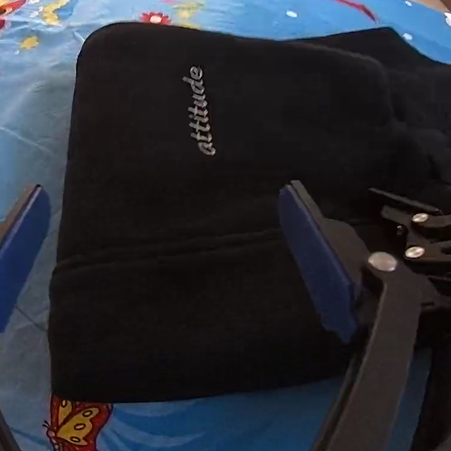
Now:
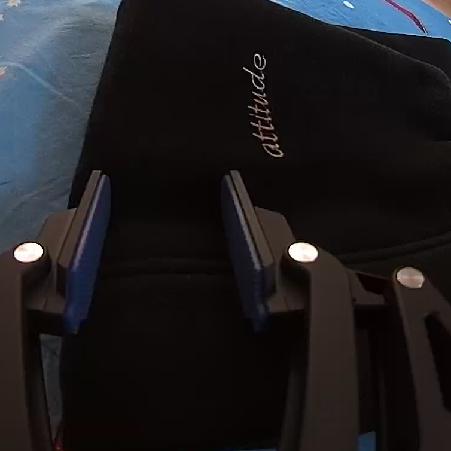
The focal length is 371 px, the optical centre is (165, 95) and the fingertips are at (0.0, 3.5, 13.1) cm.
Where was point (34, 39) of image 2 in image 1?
[12, 104]
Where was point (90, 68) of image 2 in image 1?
[57, 120]
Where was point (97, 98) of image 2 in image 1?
[69, 143]
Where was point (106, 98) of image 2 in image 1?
[74, 141]
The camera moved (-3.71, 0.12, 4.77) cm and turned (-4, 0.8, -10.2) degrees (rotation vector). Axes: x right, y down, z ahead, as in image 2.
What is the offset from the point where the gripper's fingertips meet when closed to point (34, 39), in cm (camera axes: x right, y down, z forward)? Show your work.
In image 1: (12, 104)
Lens distortion: too large to triangulate
Depth by eye ≈ 21.0 cm
Right of the camera ≈ -7.9 cm
Down from the camera ≈ -3.4 cm
Offset = (right, down, depth) - fingertips = (-7.9, -3.4, 21.0) - (0.0, 3.5, 13.1) = (-7.9, -6.9, 7.9) cm
Between the fingers? no
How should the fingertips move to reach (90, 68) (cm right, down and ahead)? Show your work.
In image 1: (57, 120)
Lens distortion: too large to triangulate
Depth by eye ≈ 19.8 cm
Right of the camera = (x - centre x) · depth / focal length = (90 - 165) · 19.8 / 371 = -4.0 cm
Down from the camera = (y - centre y) · depth / focal length = (68 - 95) · 19.8 / 371 = -1.4 cm
Offset = (right, down, depth) - fingertips = (-4.0, -1.4, 19.8) - (0.0, 3.5, 13.1) = (-4.0, -4.9, 6.7) cm
Between the fingers? no
